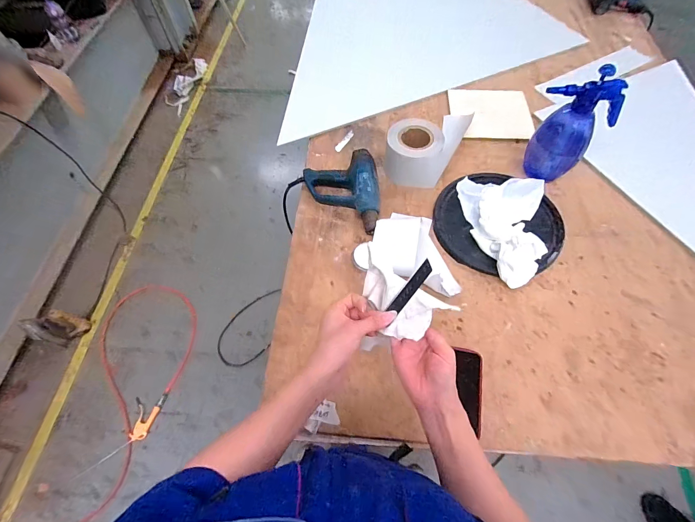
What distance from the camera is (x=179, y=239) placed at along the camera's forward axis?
1.75 m

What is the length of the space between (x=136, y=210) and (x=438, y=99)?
1.82 m

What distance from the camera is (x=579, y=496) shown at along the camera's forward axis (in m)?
1.24

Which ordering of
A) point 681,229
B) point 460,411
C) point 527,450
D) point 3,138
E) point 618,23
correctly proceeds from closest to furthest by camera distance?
point 460,411 < point 527,450 < point 681,229 < point 618,23 < point 3,138

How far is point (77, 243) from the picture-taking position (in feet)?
5.91

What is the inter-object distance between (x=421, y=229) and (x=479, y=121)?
18.62 inches

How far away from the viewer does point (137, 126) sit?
216.5cm

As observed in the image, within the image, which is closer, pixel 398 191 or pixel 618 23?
pixel 398 191

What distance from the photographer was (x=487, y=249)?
2.665 feet

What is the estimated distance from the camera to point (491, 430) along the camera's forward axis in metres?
0.63

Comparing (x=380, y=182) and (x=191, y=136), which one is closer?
(x=380, y=182)

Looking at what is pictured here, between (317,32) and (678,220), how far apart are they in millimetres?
1388

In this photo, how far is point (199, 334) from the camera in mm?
1520

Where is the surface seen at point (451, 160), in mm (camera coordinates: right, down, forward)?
(299, -288, 965)

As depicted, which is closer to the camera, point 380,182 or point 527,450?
point 527,450

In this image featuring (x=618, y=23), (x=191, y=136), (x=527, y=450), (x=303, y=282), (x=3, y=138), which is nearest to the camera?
(x=527, y=450)

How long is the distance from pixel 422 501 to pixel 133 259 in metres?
1.84

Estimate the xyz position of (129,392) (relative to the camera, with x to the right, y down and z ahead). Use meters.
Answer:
(-0.890, 0.535, 1.376)

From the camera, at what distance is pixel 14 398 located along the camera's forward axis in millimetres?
1369

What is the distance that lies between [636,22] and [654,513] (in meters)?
1.77

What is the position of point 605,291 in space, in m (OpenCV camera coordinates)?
(0.596, 0.069, 0.779)

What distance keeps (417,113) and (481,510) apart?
40.70 inches

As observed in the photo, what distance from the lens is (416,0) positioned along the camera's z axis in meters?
1.43
